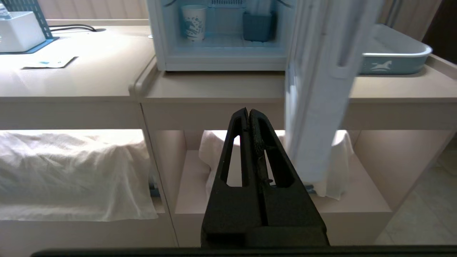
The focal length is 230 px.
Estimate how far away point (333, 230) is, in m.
0.931
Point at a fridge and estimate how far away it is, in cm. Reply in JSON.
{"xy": [315, 49], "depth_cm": 22.1}
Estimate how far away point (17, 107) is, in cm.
55.5
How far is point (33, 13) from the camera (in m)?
0.821
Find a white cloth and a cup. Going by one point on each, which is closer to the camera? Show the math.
White cloth: at (75, 171), depth ≈ 83.3 cm
Cup: at (194, 11), depth ≈ 64.9 cm
Compare the depths: 64.9 < 83.3
Closer to the camera: cup
